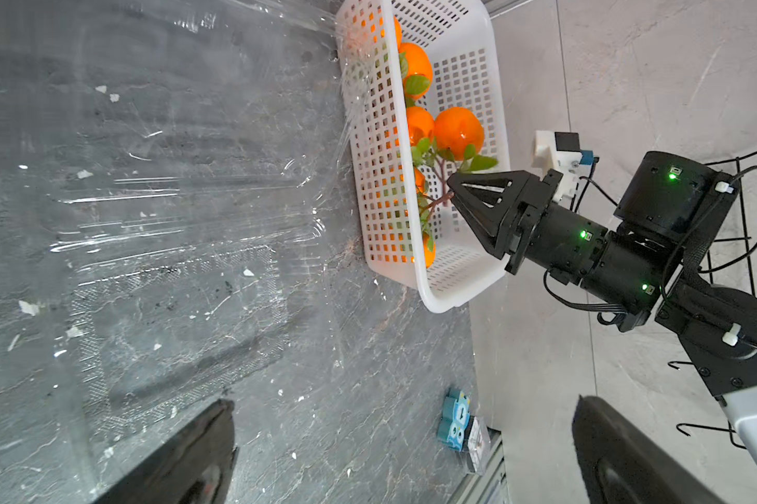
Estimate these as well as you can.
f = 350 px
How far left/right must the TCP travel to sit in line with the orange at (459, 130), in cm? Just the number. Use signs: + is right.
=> 5.9
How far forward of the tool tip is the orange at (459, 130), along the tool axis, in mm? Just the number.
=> 339
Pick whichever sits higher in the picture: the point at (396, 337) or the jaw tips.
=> the point at (396, 337)
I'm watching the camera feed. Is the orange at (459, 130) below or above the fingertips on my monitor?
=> above
